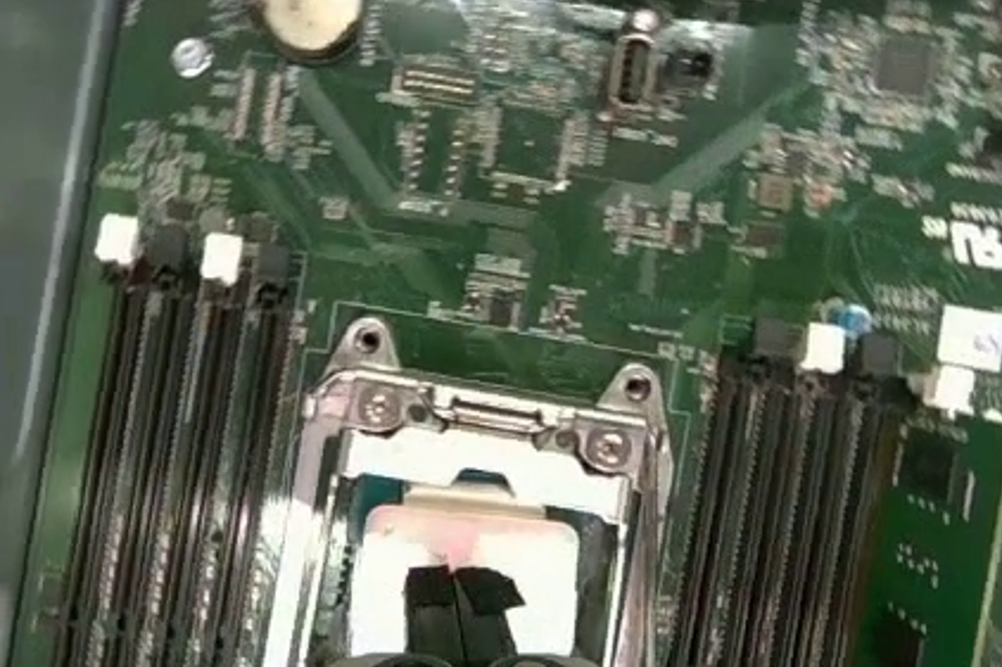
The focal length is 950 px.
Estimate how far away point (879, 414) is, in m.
0.185
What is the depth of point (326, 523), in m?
0.191
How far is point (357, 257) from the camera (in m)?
0.195
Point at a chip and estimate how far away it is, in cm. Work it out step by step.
Pixel: (908, 60)
Endpoints: (876, 59), (934, 72)
Apparent size = sqrt((934 - 876)^2 + (72 - 59)^2) = 59 px
Actual size: about 1.2 cm
Distance = focal length * actual size / apparent size = 950 * 1.2 / 59 = 19.3 cm
